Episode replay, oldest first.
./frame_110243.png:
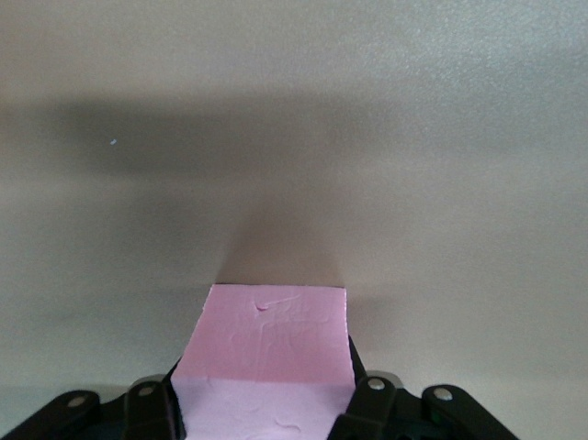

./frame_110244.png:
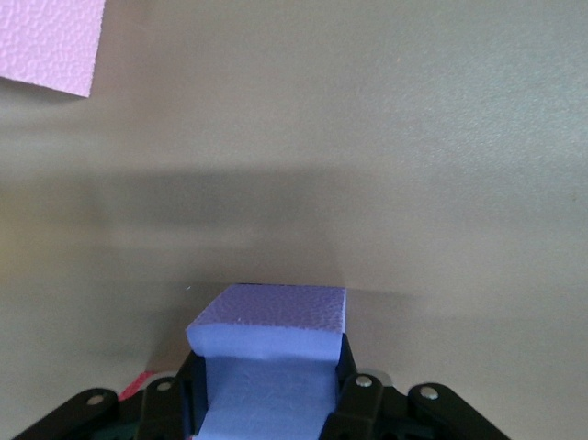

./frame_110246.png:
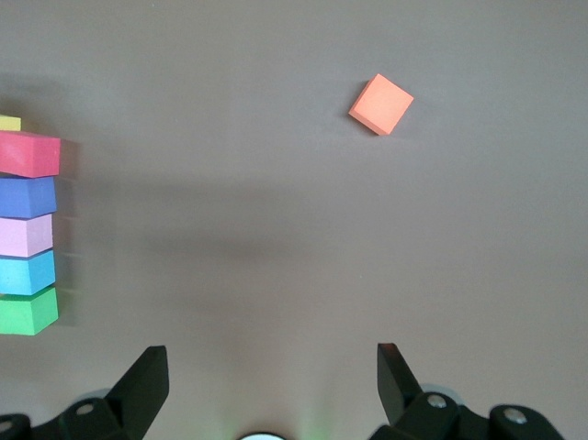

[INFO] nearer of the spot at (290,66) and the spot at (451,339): The spot at (290,66)
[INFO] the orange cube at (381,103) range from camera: 49.5 cm
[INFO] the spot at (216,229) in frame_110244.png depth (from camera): 18.8 cm
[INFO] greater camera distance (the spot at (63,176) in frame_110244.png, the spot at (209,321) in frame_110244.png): The spot at (63,176) in frame_110244.png
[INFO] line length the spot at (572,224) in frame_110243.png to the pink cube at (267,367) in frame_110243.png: 13.3 cm
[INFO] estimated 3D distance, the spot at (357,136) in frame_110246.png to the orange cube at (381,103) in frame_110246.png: 7.6 cm
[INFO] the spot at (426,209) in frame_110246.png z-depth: 58.6 cm
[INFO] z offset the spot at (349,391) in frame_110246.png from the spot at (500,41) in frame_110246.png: 13.5 cm
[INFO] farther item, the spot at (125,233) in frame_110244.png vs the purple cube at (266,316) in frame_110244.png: The spot at (125,233) in frame_110244.png
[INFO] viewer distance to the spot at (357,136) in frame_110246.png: 56.3 cm
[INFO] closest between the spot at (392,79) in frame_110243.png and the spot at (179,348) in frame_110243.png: The spot at (392,79) in frame_110243.png
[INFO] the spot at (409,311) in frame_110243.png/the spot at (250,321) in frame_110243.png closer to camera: The spot at (250,321) in frame_110243.png
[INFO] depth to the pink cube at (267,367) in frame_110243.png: 11.8 cm
